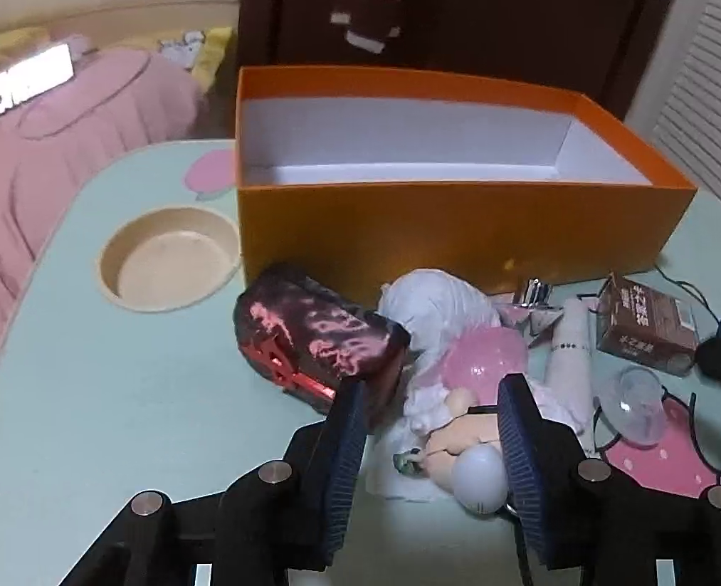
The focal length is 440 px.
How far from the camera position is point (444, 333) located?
0.157 meters

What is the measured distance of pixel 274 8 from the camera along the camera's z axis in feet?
2.048

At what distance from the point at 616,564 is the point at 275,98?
252 mm

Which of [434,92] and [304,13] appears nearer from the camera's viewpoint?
[434,92]

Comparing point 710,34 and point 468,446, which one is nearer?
point 468,446

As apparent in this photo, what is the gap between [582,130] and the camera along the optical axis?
0.275 m

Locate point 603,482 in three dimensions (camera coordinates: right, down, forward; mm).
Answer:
(42, 35, 65)

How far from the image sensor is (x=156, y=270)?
0.686 ft

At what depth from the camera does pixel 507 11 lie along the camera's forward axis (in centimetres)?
62.1

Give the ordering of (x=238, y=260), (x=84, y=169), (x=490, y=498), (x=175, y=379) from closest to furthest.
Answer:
1. (x=490, y=498)
2. (x=175, y=379)
3. (x=238, y=260)
4. (x=84, y=169)

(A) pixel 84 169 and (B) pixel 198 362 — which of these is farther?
(A) pixel 84 169

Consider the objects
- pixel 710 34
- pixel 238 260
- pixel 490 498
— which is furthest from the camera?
pixel 710 34

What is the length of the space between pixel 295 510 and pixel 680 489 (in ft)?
0.529

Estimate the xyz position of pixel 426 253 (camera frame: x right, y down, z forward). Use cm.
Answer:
(2.6, -1.6, 17.4)

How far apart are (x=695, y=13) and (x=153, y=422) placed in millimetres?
973

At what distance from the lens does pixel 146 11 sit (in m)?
0.596

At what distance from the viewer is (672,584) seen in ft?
0.341

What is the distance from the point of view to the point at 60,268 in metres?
0.188

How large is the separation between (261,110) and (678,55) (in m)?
0.829

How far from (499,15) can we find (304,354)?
0.747 m

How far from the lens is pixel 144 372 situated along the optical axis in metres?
0.157

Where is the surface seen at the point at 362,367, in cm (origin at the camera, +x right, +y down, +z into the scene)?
(0.0, 2.2, 13.1)

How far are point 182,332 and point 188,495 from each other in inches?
2.77
